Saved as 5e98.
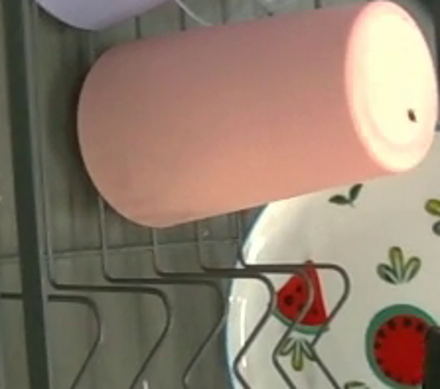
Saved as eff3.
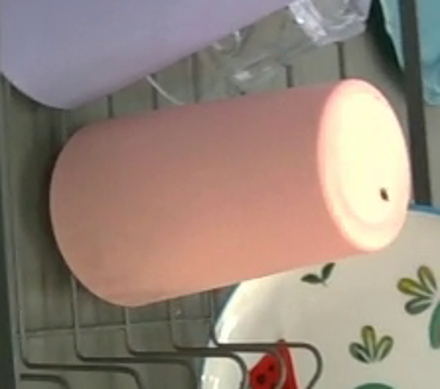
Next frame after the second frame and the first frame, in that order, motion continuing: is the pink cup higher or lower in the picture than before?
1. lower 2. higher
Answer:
2. higher
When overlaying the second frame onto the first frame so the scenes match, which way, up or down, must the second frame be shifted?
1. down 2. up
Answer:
2. up
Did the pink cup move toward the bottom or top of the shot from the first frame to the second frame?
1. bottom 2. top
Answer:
1. bottom
